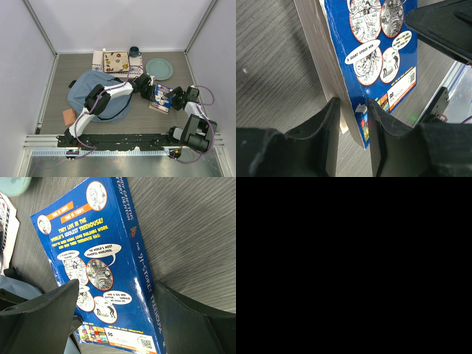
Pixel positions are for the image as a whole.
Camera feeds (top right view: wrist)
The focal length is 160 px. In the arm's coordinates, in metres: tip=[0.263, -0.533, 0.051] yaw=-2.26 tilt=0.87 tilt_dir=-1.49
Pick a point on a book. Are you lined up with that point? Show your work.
Book: pixel (365, 33)
Where the gripper would land if it went straight down: (353, 99)
Gap right in the picture ≈ 0.007 m
Gap up in the picture ≈ 0.058 m
Picture right, in the arm's axes = (cos(yaw), sin(yaw)) = (cos(-2.26), sin(-2.26)) = (-0.636, -0.772)
Picture up, in the arm's axes = (-sin(yaw), cos(yaw)) = (0.772, -0.636)
Move = gap right × picture right + gap up × picture up = 0.007 × (-0.636, -0.772) + 0.058 × (0.772, -0.636) = (0.040, -0.042) m
Target = tip + move = (0.263, -0.533) + (0.040, -0.042) = (0.303, -0.575) m
Length of the move = √(0.040² + (-0.042)²) = 0.058 m
Lined up (within 0.02 m)? 0.058 ≥ 0.02, so no
